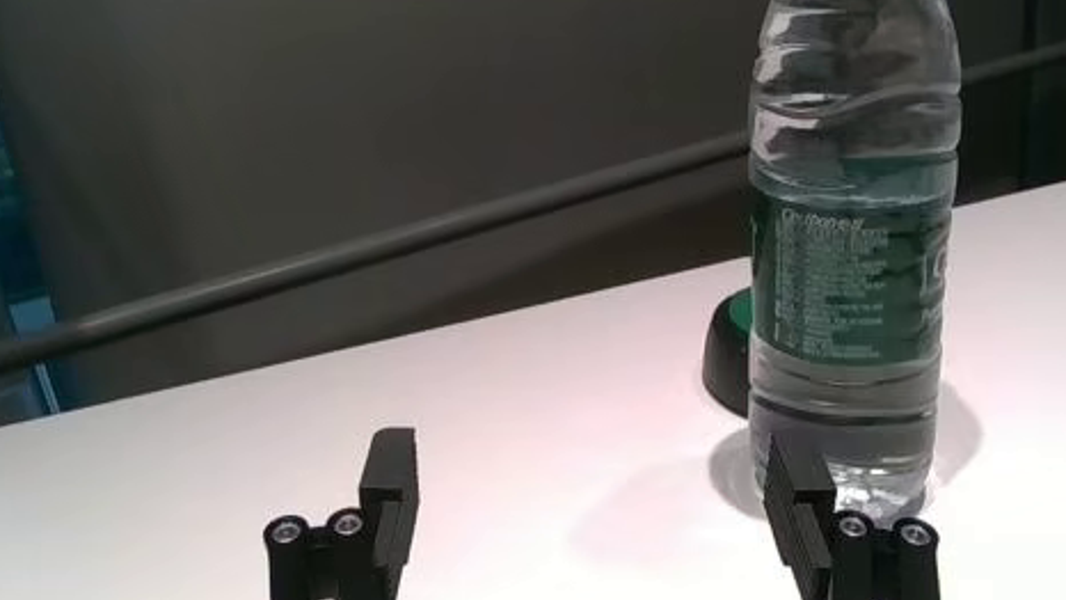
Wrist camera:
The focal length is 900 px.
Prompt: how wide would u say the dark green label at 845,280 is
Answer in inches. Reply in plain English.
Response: The true width of the dark green label at 845,280 is 2.1 inches.

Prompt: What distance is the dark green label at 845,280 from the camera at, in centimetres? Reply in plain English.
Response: The range from the camera to the dark green label at 845,280 is 25.0 centimetres.

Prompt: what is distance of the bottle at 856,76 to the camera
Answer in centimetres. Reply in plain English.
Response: Looking through the camera, the bottle at 856,76 is about 23.4 centimetres away.

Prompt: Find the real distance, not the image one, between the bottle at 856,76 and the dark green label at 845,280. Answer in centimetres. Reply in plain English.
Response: The direct distance between the bottle at 856,76 and the dark green label at 845,280 works out to 5.7 centimetres.

